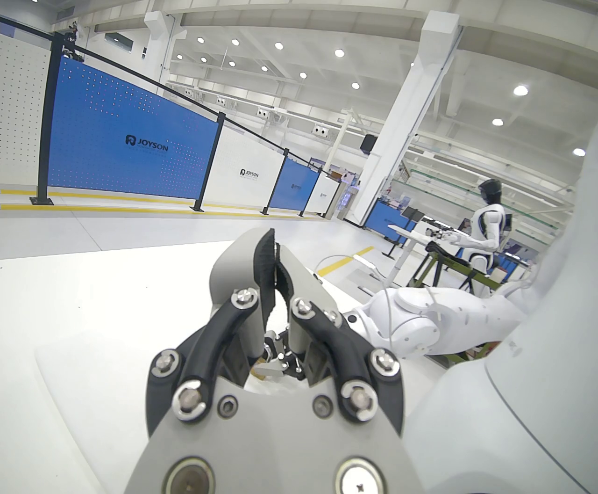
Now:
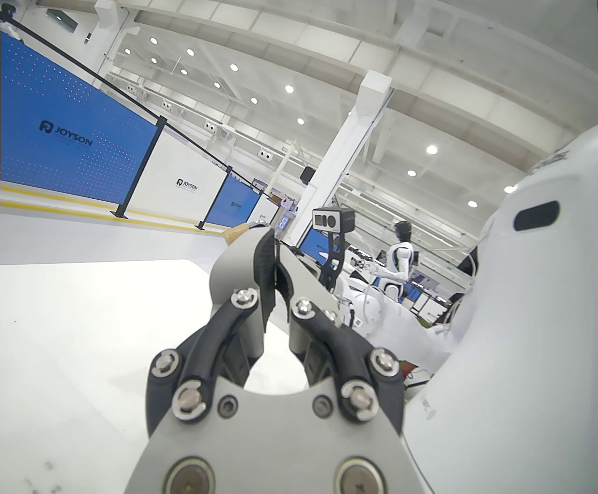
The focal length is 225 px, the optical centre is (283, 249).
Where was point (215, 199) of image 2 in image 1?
[275, 184]
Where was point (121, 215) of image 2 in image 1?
[198, 209]
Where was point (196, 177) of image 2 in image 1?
[257, 164]
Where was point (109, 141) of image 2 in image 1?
[180, 144]
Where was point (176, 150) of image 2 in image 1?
[236, 142]
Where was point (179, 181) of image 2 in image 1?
[242, 171]
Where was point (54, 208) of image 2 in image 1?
[147, 208]
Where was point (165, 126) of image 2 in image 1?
[224, 121]
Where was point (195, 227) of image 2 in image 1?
[260, 213]
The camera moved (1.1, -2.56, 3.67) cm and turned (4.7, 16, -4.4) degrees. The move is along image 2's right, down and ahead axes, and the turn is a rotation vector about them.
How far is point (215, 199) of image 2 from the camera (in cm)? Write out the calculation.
Same point in image 1: (275, 184)
Lens distortion: small
Corrected for the turn = (275, 184) rotated by (-4.7, -16, 4.4) degrees = (215, 198)
Disparity in y = 198 - 199 = -1 px, too small to triangulate
Depth by eye: about 371.1 cm
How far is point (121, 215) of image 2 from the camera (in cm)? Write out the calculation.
Same point in image 1: (198, 209)
Lens distortion: small
Corrected for the turn = (198, 209) rotated by (-4.7, -16, 4.4) degrees = (121, 213)
Disparity in y = 213 - 215 = -2 px, too small to triangulate
Depth by eye: about 238.0 cm
